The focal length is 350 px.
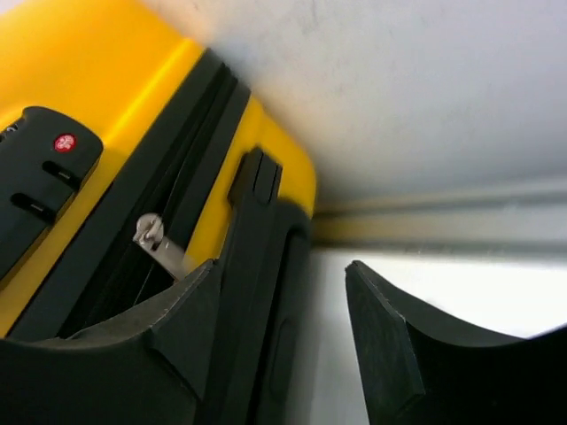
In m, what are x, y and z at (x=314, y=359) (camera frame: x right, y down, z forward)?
(0.015, 0.084, 0.206)

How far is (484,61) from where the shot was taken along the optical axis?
0.544 feet

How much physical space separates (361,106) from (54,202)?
0.178 m

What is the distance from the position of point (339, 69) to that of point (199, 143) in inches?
3.78

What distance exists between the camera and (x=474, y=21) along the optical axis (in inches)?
6.02

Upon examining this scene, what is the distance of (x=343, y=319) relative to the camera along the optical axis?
209 mm

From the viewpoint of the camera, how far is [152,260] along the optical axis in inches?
5.53

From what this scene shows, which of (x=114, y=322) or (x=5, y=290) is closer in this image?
(x=114, y=322)

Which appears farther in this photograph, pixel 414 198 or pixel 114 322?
pixel 414 198

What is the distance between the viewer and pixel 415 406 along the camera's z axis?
7.2cm

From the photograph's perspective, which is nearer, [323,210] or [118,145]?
[118,145]

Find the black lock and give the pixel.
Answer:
(40,169)

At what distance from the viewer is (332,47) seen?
0.197 metres

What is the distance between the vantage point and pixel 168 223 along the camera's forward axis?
15.1 centimetres

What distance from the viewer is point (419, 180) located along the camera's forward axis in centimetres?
23.1

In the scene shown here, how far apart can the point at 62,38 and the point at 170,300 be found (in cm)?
14.5

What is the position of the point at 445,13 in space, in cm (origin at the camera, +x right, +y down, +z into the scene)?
(7.0, -9.2, 15.5)

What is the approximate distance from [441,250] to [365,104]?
0.102 m
